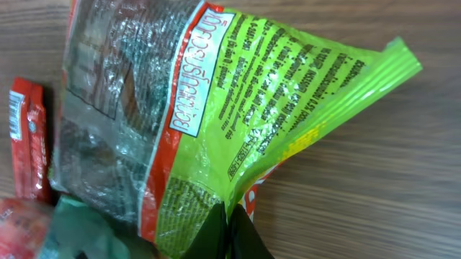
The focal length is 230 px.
To be level with the red-orange packet at x=27, y=115, the gripper must still advance 7.8 centimeters.
To be level with the barcode label, the gripper must still advance 8.3 centimeters.
As shown by the wrist cam, the gripper reaches the barcode label in aim by moving up.
In its own frame, the gripper should go toward the red-orange packet at x=27, y=115 by 14.0 centimeters to the left and 1.3 centimeters up.
Seen from the wrist camera, the barcode label is offset from the fingertips by 14.8 centimeters to the left.
